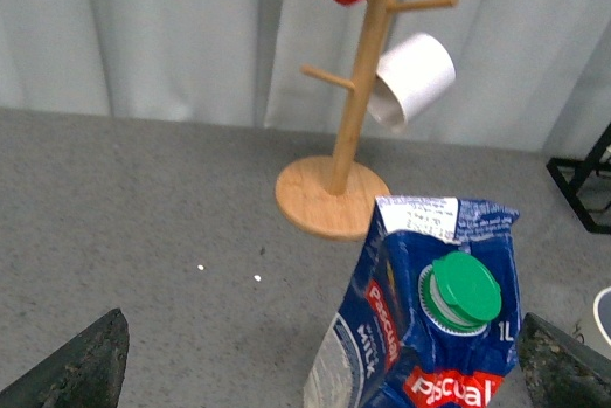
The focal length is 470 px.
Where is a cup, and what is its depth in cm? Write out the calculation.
Pixel: (417, 70)
Edge pixels: (370, 113), (442, 47)
Size in the image = √((442 - 370)² + (113 - 47)²) = 98 px
Physical size ≈ 8.9 cm
Distance from the camera = focal length × physical size / size in the image = 470 × 8.9 / 98 = 42.7 cm
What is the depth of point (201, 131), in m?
0.585
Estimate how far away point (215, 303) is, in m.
0.402
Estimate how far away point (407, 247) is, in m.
0.190
